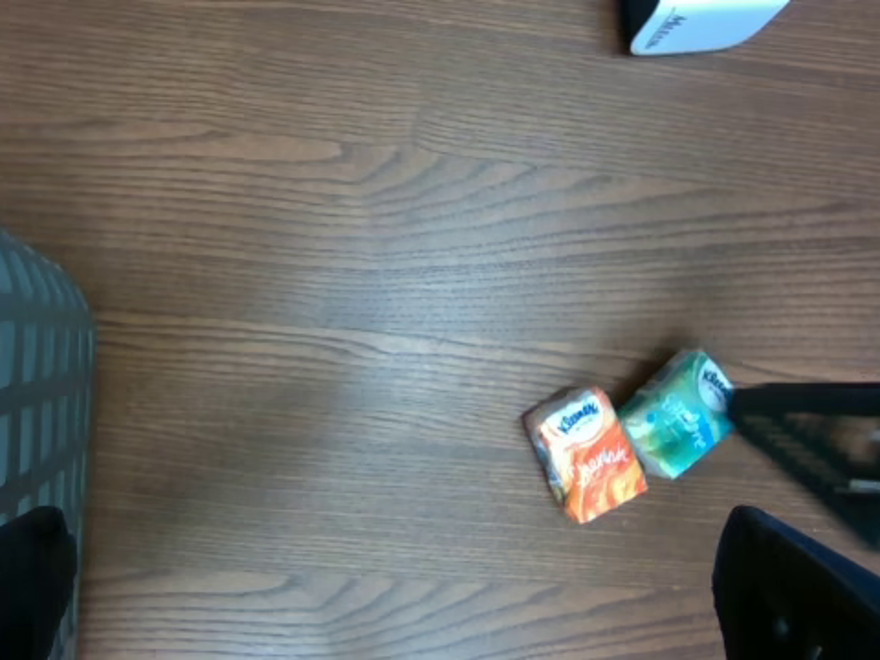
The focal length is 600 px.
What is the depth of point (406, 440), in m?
0.396
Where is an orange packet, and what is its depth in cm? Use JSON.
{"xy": [574, 429], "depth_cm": 37.6}
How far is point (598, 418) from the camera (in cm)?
37.7
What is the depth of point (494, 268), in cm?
40.3
